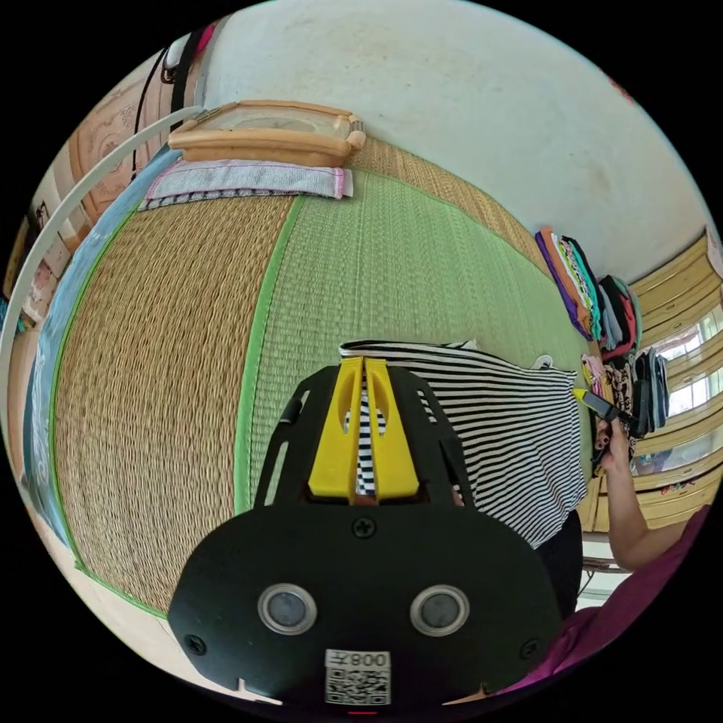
Taking depth into account, the spot at (496, 337) and the spot at (368, 268) are 34 cm apart.
The distance from the camera to the spot at (273, 396) is 25 cm.
Between the spot at (512, 334) and the spot at (513, 388), the nearer to the camera turns out to be the spot at (513, 388).
The camera sees the spot at (512, 251) at a depth of 67 cm.
The spot at (512, 334) and the spot at (505, 370) are 14 cm apart.
The distance from the spot at (513, 388) to the spot at (512, 251) is 64 cm.
